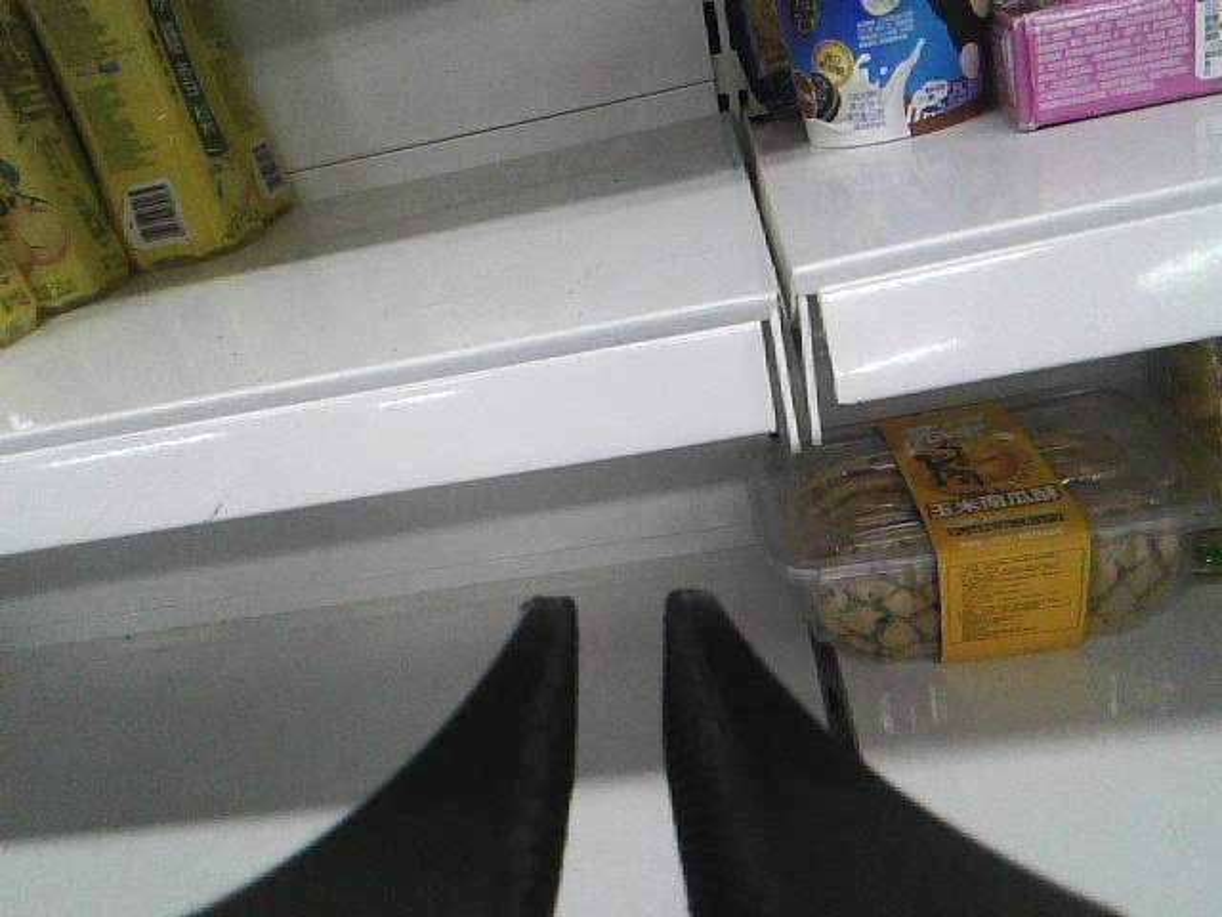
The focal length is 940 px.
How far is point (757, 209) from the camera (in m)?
0.339
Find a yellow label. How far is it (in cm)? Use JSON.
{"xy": [1007, 530], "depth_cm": 46.7}
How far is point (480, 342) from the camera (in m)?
0.254
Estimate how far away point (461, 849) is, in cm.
6.5
